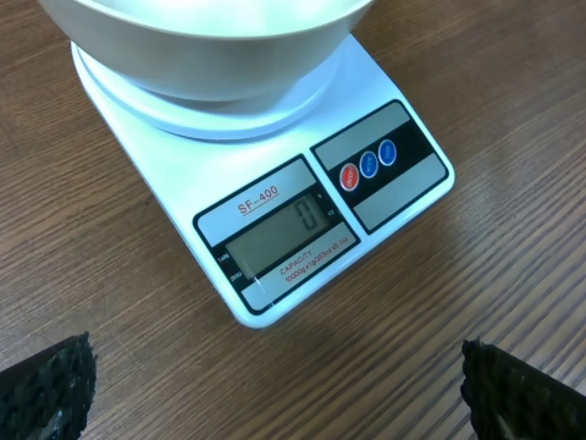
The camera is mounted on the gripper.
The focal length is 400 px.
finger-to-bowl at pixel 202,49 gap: 9.9 cm
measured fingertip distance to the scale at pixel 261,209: 10.9 cm
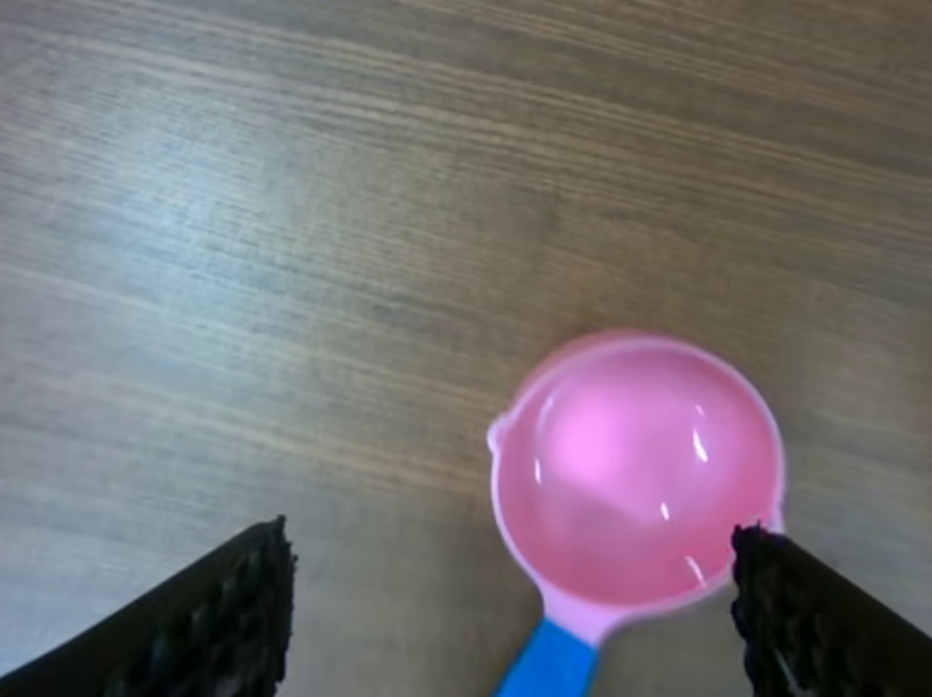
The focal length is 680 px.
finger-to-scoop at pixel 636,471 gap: 11.1 cm
